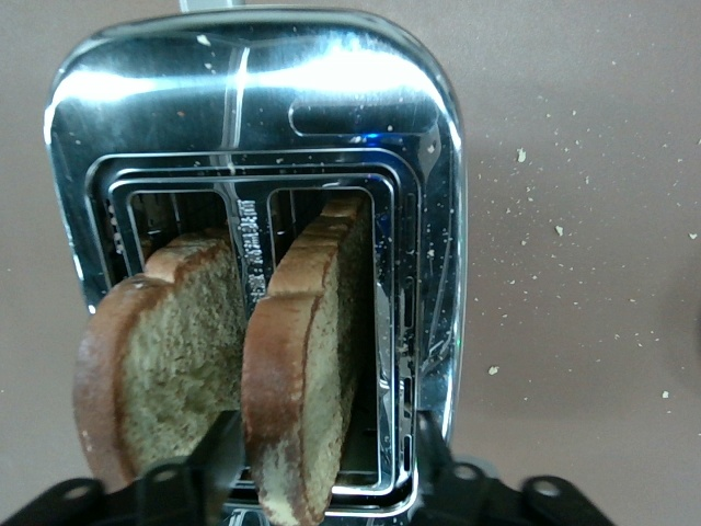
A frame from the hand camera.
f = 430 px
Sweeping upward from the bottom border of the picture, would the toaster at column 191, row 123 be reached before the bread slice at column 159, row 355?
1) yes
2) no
2

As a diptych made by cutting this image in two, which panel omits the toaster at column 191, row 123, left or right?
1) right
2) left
1

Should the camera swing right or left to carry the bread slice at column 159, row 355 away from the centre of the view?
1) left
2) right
2

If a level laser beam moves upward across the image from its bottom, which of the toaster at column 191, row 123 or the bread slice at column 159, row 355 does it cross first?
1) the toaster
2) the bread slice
2

